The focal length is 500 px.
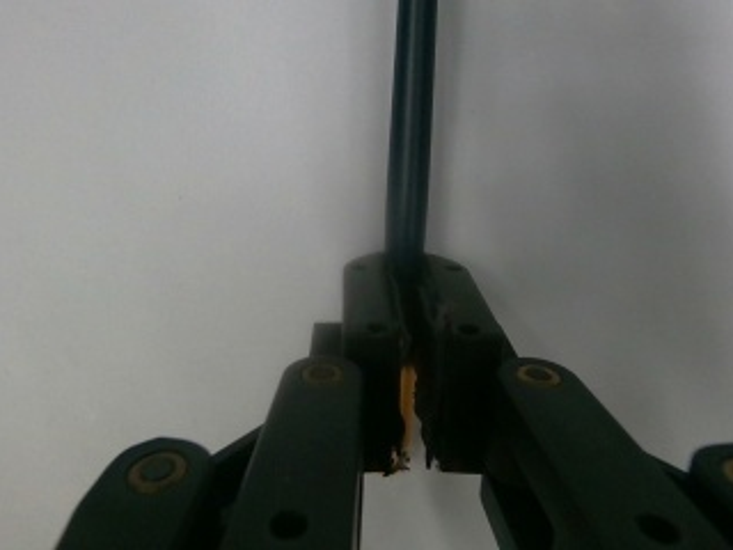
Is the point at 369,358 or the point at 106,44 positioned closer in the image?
the point at 369,358

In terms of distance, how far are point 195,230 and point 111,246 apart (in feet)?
0.066

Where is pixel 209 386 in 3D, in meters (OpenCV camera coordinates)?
(-0.038, 0.027, 0.118)

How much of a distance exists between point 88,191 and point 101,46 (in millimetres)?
31

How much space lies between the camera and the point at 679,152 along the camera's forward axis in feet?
0.353

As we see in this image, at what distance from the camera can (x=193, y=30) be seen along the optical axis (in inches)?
4.00

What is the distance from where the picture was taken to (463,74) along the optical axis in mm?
104

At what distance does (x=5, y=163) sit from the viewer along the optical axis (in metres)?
0.107

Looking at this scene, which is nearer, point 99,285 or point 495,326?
point 495,326

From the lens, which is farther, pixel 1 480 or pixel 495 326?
pixel 1 480

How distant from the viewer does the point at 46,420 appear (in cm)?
12.0

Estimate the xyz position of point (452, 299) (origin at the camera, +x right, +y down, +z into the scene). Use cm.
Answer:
(1.4, 0.4, 8.0)

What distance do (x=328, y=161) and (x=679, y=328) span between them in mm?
89

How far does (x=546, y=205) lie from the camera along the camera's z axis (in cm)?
11.0

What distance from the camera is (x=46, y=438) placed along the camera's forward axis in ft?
0.397

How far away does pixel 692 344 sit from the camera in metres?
0.117

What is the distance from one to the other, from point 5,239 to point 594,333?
0.137 metres

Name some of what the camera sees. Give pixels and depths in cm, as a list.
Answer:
- thin dark pencil (411, 127): 8.7 cm
- white table (99, 173): 10.8 cm
